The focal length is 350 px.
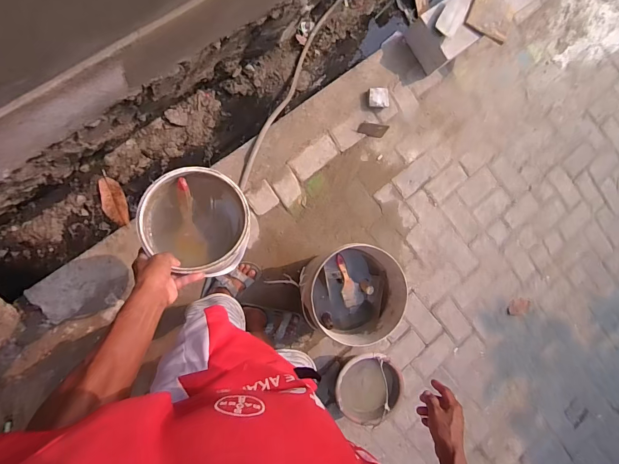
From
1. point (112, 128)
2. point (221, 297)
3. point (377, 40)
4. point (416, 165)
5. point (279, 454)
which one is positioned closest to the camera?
point (279, 454)

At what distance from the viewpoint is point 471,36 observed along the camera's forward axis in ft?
4.206

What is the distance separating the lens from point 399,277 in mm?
1075

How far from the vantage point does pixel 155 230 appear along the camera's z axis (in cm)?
64.9

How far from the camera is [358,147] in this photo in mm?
1395

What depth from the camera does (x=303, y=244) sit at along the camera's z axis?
135.7 centimetres

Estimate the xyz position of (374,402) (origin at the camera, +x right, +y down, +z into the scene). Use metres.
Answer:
(0.231, 0.600, 1.231)

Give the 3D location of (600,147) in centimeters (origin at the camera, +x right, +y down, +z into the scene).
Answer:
(131.8, -38.0, 153.7)

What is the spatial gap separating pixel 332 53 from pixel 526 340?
1556mm

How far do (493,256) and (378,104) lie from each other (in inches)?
30.93

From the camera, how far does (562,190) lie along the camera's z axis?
1509mm

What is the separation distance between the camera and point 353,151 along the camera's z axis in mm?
1391

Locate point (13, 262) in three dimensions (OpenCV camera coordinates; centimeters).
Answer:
(-111.3, 11.6, 138.2)

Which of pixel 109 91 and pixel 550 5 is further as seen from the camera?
pixel 550 5

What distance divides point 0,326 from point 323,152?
3.773ft

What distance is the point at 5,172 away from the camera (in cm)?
107.4

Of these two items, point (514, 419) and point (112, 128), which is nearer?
point (112, 128)

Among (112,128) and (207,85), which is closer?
(112,128)

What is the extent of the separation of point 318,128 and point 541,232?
1.059 m

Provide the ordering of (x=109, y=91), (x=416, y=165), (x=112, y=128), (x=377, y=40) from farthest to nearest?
(x=377, y=40) > (x=416, y=165) > (x=112, y=128) > (x=109, y=91)

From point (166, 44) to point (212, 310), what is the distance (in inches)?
32.54

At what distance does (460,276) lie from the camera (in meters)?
1.425

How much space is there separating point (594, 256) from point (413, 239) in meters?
0.859
